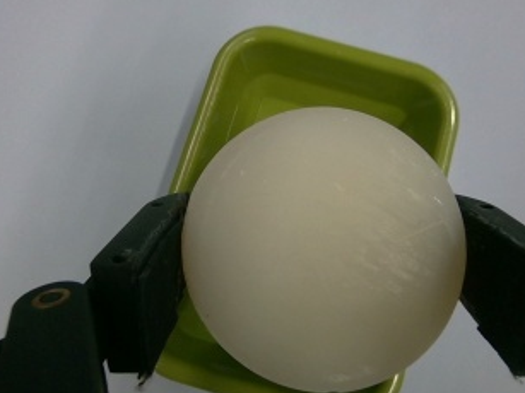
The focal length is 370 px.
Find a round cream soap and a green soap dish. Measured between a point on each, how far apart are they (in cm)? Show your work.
Round cream soap: at (325, 234), depth: about 7.4 cm
Green soap dish: at (283, 69), depth: about 15.0 cm
Offset in the image plane: about 5.9 cm
Depth offset = 15.0 - 7.4 = 7.6 cm
Straight-line distance = sqrt(offset in the image plane^2 + depth offset^2) = sqrt(5.9^2 + 7.6^2) = 9.6 cm
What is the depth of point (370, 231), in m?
0.074
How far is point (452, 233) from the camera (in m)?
0.078
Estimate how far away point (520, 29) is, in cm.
17.8
